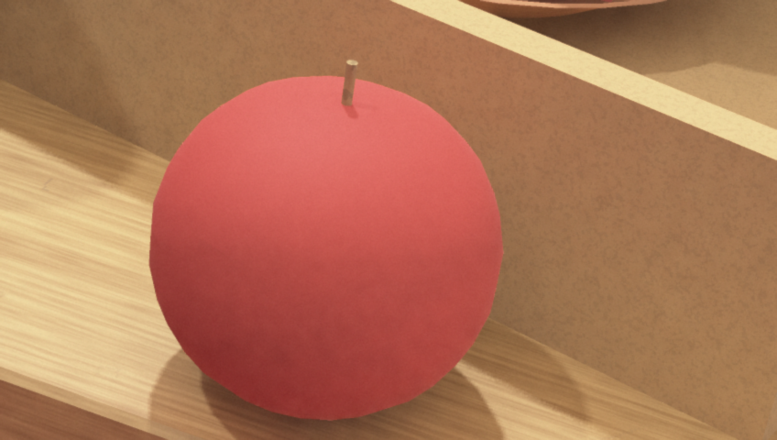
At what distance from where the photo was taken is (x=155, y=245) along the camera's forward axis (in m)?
0.414

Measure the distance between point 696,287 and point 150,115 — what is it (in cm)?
17.1

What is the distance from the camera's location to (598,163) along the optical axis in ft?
1.454

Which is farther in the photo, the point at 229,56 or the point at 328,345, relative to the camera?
the point at 229,56

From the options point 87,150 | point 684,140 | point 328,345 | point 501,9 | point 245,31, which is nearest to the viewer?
point 328,345

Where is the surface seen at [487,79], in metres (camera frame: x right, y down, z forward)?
(0.024, -0.035, 0.453)

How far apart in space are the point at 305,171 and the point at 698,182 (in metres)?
0.098

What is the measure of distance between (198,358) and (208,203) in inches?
1.52

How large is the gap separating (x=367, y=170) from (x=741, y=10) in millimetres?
313

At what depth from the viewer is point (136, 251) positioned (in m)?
0.484

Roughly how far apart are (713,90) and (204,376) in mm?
240

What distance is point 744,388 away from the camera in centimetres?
44.3

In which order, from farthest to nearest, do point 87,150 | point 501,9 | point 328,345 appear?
1. point 501,9
2. point 87,150
3. point 328,345

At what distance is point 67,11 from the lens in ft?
1.731

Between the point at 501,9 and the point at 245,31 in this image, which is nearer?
the point at 245,31

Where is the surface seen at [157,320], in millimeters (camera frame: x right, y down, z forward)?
(-58, 25, 459)

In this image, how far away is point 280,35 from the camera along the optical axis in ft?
1.592

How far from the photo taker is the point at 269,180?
1.287ft

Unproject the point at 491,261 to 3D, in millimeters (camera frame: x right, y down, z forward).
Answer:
(23, 9, 413)

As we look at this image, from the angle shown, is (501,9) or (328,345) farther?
(501,9)

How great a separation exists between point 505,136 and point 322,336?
9.0 cm

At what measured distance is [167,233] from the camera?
407mm

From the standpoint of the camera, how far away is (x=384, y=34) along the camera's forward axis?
1.528ft
